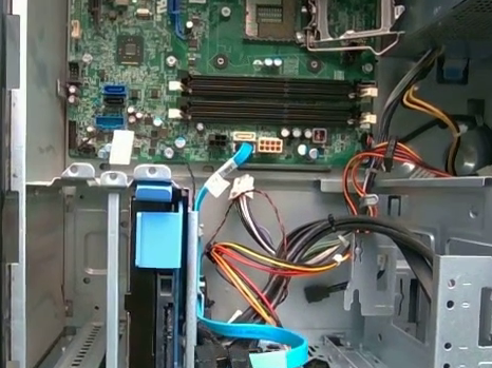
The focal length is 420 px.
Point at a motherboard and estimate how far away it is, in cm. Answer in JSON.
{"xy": [193, 58], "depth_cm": 32.5}
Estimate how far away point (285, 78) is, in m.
0.325
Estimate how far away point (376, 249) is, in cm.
29.5
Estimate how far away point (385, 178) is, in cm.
31.4
